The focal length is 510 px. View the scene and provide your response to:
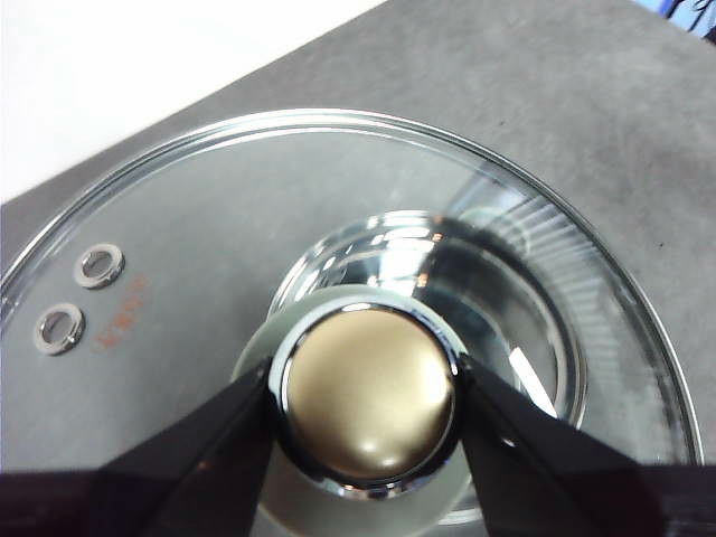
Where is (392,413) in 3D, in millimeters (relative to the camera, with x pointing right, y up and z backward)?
(5, -30, -105)

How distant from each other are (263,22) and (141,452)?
0.698 meters

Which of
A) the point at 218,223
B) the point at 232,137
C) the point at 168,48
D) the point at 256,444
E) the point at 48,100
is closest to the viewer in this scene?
the point at 256,444

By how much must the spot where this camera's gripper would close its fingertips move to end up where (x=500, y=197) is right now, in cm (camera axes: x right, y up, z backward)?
(5.7, 5.8, -8.5)

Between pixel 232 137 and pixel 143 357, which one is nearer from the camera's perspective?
pixel 232 137

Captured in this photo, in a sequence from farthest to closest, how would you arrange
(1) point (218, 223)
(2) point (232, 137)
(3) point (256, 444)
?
(1) point (218, 223)
(2) point (232, 137)
(3) point (256, 444)

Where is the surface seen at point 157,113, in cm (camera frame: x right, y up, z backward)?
(-27.1, 20.2, -66.2)

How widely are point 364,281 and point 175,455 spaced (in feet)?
0.516

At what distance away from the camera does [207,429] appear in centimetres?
9.1

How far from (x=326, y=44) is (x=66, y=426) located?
1.925ft

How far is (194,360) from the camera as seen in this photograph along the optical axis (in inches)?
19.52

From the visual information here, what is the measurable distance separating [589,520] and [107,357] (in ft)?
1.706

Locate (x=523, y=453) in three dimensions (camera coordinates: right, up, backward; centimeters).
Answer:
(2.6, -3.1, -8.5)

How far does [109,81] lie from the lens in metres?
0.584

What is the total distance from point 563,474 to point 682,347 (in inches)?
21.49

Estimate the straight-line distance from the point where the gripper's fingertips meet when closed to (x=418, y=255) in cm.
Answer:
11.1

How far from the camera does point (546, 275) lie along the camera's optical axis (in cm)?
21.8

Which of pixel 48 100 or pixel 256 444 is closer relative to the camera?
pixel 256 444

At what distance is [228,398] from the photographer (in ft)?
0.340

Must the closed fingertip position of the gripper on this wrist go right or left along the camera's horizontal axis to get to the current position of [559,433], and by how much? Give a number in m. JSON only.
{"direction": "right", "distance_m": 0.034}

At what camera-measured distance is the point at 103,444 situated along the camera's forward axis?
18.40 inches

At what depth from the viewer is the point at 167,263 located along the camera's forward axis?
1.634 ft

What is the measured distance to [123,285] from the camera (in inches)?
19.47

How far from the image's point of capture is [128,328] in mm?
503

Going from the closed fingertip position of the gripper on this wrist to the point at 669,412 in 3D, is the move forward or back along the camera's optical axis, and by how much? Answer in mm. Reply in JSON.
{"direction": "forward", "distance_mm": 44}

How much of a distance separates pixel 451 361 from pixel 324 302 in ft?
0.106

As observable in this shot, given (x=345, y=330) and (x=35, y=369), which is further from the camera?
(x=35, y=369)
